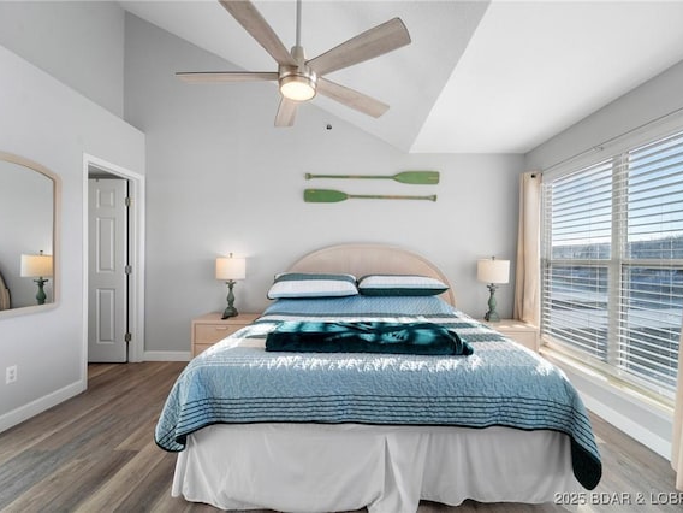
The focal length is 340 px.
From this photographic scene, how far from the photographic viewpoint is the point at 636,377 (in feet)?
7.28

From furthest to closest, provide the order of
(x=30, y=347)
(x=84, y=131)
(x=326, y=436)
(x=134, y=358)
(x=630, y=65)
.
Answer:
(x=134, y=358) → (x=84, y=131) → (x=30, y=347) → (x=630, y=65) → (x=326, y=436)

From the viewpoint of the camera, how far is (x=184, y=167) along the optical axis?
3.58 meters

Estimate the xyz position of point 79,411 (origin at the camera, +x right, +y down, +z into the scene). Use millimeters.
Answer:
(-1905, 1124, 2470)

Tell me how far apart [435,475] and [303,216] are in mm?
2609

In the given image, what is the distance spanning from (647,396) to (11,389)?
410 cm

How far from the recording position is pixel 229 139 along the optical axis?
3.58m

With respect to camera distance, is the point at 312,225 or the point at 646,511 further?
the point at 312,225

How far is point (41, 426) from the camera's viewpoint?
7.33 ft

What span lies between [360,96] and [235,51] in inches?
83.4

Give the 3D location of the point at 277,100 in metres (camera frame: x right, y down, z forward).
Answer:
(-0.68, -1.65, 3.59)

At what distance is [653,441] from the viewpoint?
201cm

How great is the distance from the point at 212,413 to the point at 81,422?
154 centimetres

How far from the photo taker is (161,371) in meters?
3.29

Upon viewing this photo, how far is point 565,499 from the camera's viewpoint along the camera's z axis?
154 cm

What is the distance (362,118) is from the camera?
3321 mm

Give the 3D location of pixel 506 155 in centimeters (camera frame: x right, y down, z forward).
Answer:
(174, -106, 357)

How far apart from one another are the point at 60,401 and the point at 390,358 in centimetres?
265

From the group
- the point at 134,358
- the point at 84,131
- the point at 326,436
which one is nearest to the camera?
the point at 326,436

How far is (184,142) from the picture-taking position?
3.58 m

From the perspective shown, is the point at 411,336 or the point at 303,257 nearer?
the point at 411,336

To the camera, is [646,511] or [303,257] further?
[303,257]

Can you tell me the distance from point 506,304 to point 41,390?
4.11 meters
